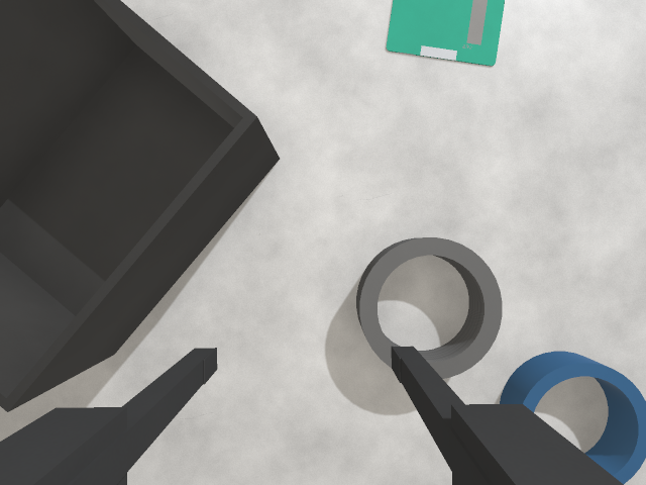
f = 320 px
[request] What distance is there between the card @ 446,29 and the bin @ 104,181? Round it. Say it as you would aloud.
[reply] twenty-nine centimetres
[request] Length of the straight line joining the spot at pixel 335,142 and the spot at pixel 526,193? Round it. Say it as you would aloud.
[reply] fifteen centimetres
[request] how far is it the spot at pixel 182,445 to the spot at pixel 287,219
Round it. Say it as you would aloud.
[reply] twenty centimetres
[request] What depth does the camera see the spot at pixel 182,445 at? Round it. Say it as you would aloud.
[reply] twenty-five centimetres
[request] Work out how far the spot at pixel 335,142 is from the camera's viewpoint. Round it. Say it as you would aloud.
[reply] twenty-five centimetres
[request] Length of the straight line joining the spot at pixel 478,379 and the spot at pixel 131,140? Round it. Say it as you would aloud.
[reply] thirty-three centimetres
[request] What's the depth to the card @ 446,29? Round it. Say it as you would aloud.
[reply] twenty-five centimetres
[request] What depth does the camera see the bin @ 104,181 at? Round it. Say it as you would aloud.
[reply] twenty-five centimetres
